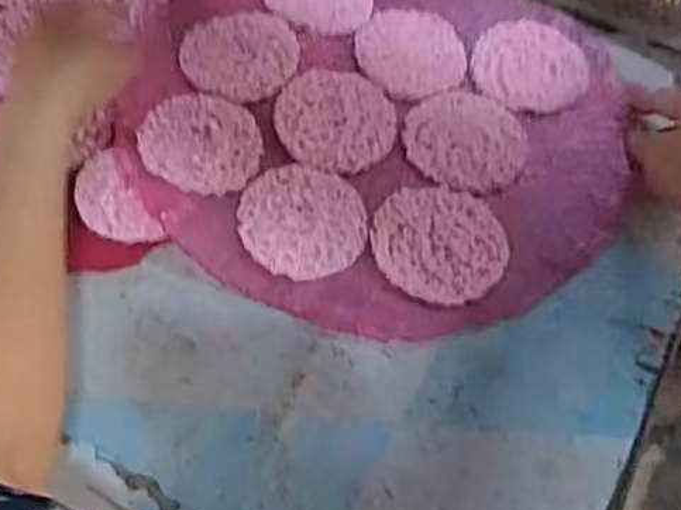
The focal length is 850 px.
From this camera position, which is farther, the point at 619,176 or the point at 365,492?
the point at 619,176

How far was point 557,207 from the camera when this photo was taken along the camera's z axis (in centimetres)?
56.4

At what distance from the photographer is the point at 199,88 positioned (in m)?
0.576

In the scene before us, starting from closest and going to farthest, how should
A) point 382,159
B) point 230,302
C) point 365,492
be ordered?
1. point 365,492
2. point 230,302
3. point 382,159

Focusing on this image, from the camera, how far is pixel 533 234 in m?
0.550

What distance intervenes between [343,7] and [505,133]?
0.156m

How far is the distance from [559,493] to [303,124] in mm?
277

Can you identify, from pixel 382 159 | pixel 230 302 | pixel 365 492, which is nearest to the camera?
pixel 365 492

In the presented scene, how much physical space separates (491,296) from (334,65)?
201 millimetres

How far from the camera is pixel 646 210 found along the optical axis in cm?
55.9

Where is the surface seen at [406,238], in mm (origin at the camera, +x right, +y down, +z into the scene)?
(40, -10, 530)

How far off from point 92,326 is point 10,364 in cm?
13.0

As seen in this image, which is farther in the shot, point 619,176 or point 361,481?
point 619,176

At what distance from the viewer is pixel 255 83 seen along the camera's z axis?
0.582 meters

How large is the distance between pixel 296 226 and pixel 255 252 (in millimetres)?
31

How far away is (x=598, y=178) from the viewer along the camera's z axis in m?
0.577

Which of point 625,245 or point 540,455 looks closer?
point 540,455

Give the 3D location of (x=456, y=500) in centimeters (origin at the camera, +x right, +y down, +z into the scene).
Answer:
(6.0, 12.8, 45.3)

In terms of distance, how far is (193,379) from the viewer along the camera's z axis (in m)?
0.477

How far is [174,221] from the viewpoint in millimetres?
517

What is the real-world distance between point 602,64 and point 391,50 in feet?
0.487

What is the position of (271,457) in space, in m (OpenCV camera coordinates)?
(-0.037, 0.109, 0.455)

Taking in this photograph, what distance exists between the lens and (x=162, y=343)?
48.7cm
